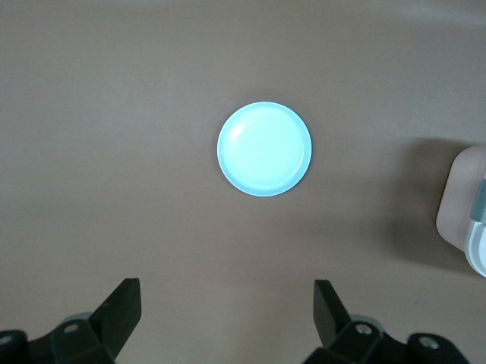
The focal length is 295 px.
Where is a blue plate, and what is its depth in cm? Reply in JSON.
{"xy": [265, 148], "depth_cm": 59.0}
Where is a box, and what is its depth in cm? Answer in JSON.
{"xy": [456, 205], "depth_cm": 52.0}
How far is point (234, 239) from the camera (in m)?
0.626
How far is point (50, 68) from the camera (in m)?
0.605
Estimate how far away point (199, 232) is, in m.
0.629
